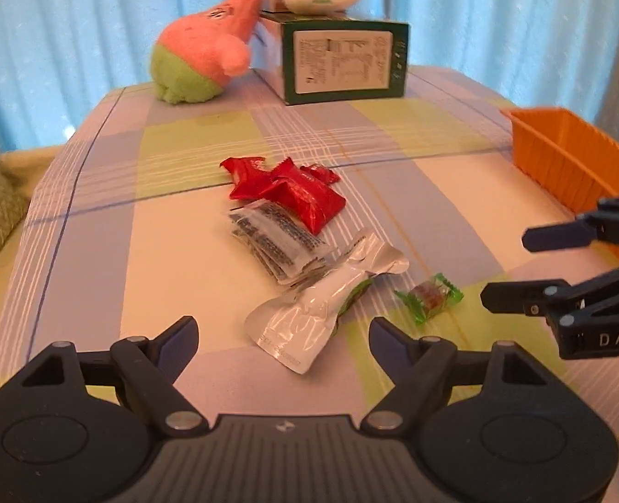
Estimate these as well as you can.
> Does the camera see the spot at (168, 285) at a greater distance than the spot at (577, 232)? Yes or no?
Yes.
> Does the camera see the spot at (318, 240) at a greater distance than the spot at (360, 360)? Yes or no?
Yes.
> Does the camera see the spot at (314, 91) at a greater distance than the spot at (388, 413)? Yes or no?
Yes.
